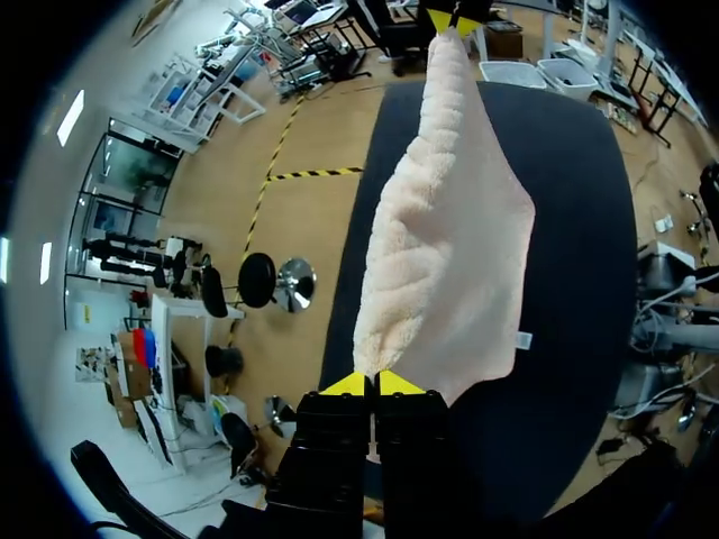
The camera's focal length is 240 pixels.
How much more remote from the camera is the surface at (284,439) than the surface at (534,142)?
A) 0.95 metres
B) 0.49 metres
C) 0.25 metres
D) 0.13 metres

A

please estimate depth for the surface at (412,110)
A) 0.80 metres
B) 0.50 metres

B

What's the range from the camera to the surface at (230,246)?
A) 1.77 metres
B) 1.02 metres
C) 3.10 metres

A

